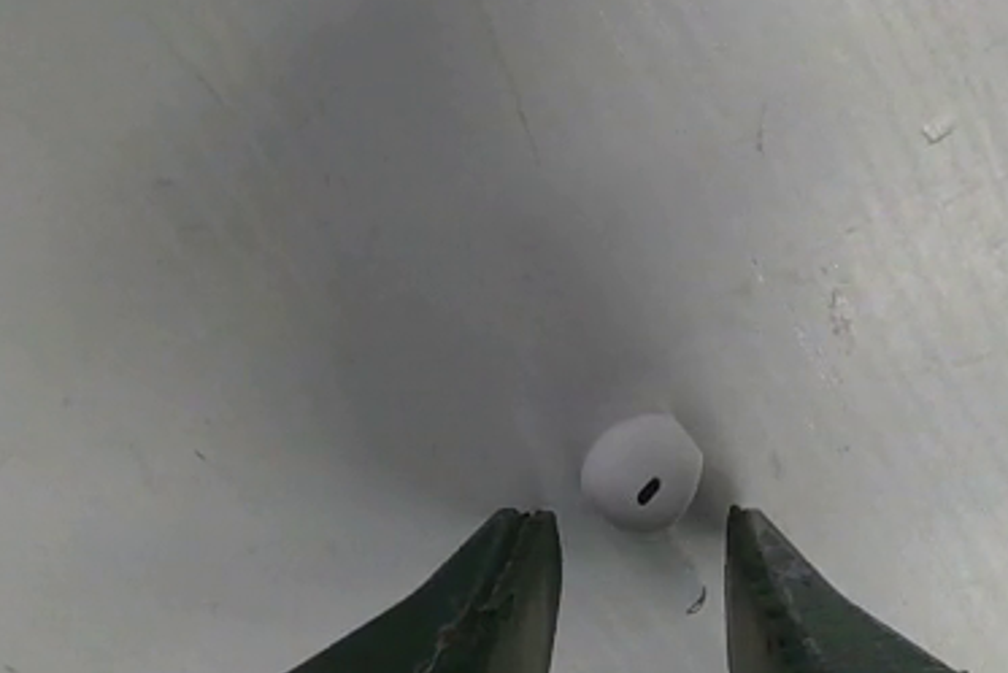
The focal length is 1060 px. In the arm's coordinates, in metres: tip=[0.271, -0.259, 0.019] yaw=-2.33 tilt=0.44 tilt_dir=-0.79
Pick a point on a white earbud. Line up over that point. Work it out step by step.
White earbud: at (641, 471)
Going straight down, the gripper lands at: (634, 513)
Offset right in the picture ≈ 0.001 m
Offset up in the picture ≈ 0.006 m
Picture right, in the arm's axes = (cos(yaw), sin(yaw)) = (cos(-2.33), sin(-2.33)) = (-0.688, -0.725)
Picture up, in the arm's axes = (-sin(yaw), cos(yaw)) = (0.725, -0.688)
Move = offset right × picture right + offset up × picture up = 0.001 × (-0.688, -0.725) + 0.006 × (0.725, -0.688) = (0.004, -0.005) m
Goal = tip + move = (0.271, -0.259) + (0.004, -0.005) = (0.275, -0.264) m
Length of the move = √(0.004² + (-0.005)²) = 0.006 m
Lined up to begin with (within 0.02 m)? 0.006 < 0.02, so yes
